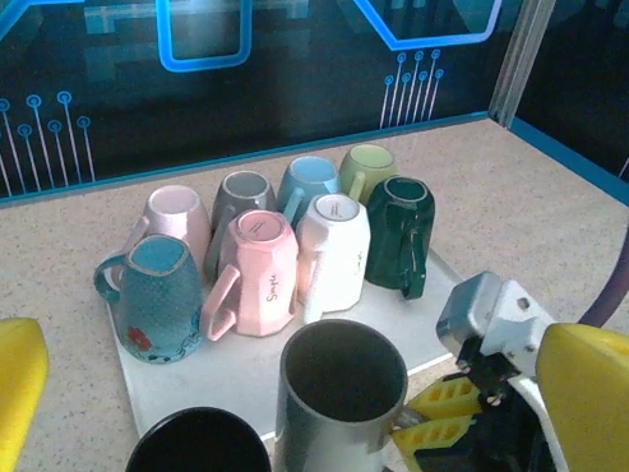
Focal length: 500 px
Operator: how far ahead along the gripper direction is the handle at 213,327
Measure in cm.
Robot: 29.1 centimetres.
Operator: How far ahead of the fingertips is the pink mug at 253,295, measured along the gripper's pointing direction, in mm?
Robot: 294 millimetres.
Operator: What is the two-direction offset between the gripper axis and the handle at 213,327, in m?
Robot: Left by 0.074 metres, down by 0.286 metres.
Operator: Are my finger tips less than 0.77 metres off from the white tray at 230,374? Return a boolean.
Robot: True
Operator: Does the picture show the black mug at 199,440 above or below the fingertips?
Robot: Below.
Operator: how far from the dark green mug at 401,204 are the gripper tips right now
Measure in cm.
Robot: 44.4 centimetres.
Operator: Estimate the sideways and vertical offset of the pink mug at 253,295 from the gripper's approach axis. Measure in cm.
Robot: Left by 3.5 centimetres, down by 24.8 centimetres.
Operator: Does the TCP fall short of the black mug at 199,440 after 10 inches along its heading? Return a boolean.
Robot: False
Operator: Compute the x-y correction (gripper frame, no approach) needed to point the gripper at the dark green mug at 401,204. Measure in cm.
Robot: Right by 11.5 centimetres, down by 19.9 centimetres.
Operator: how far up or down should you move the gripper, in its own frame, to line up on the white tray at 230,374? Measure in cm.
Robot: Down by 31.1 centimetres.
